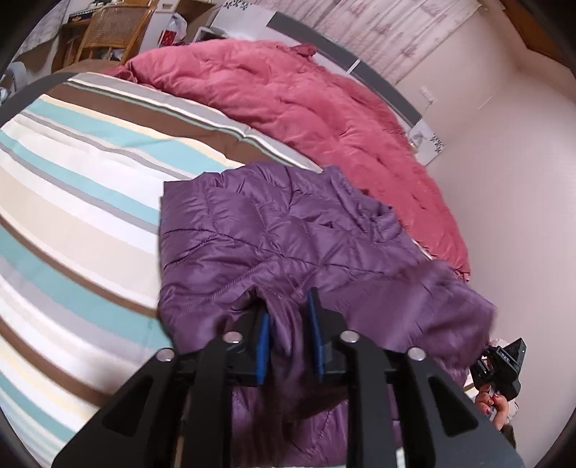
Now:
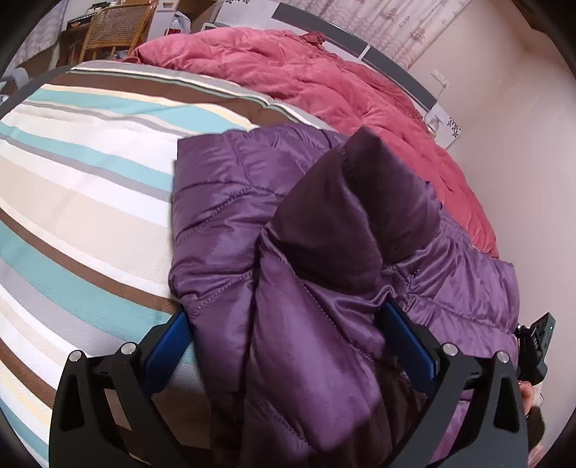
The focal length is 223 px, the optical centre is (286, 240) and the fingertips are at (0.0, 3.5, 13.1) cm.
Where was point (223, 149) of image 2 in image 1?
[198, 200]
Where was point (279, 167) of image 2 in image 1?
[240, 215]
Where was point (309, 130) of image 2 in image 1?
[274, 169]
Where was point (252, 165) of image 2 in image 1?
[219, 213]
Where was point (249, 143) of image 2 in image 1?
[219, 192]
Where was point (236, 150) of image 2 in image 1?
[208, 200]
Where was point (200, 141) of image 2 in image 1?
[181, 188]
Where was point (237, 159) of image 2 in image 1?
[208, 209]
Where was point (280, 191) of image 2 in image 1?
[238, 236]
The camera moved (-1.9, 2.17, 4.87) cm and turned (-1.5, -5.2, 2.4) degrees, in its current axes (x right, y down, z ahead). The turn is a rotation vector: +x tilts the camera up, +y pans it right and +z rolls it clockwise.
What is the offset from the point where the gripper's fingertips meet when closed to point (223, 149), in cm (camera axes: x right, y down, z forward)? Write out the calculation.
Match in image 1: (198, 200)
Lens distortion: small
With the camera's turn undone = (198, 200) rotated by (1.5, 5.2, -2.4) degrees = (219, 198)
Disparity in y = 198 - 149 = 49 px
Pixels from centre = 198 - 240 = -42 px
Depth = (focal length · move down - pixels from centre · move ahead) / disparity = (223 · 2.17 - (-42) · 4.87) / 49 = (483.91 - (-204.54)) / 49 = 688.45 / 49 = 14.1 cm
Right of the camera ≈ -4.4 cm
Down from the camera ≈ -6.3 cm
Offset = (right, down, depth) - fingertips = (-4.4, -6.3, 14.1) - (0.0, 3.5, 13.1) = (-4.4, -9.8, 1.0) cm
Is that point where the fingertips would close? no
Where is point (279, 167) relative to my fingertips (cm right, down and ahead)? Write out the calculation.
Match in image 1: (240, 215)
Lens distortion: small
With the camera's turn undone = (240, 215) rotated by (1.5, 5.2, -2.4) degrees = (260, 211)
Disparity in y = 211 - 167 = 44 px
Pixels from centre = 211 - 240 = -29 px
Depth = (focal length · move down - pixels from centre · move ahead) / disparity = (223 · 2.17 - (-29) · 4.87) / 44 = (483.91 - (-141.23)) / 44 = 625.14 / 44 = 14.2 cm
Right of the camera ≈ -0.4 cm
Down from the camera ≈ -4.8 cm
Offset = (right, down, depth) - fingertips = (-0.4, -4.8, 14.2) - (0.0, 3.5, 13.1) = (-0.4, -8.3, 1.1) cm
Is that point where the fingertips would close? no
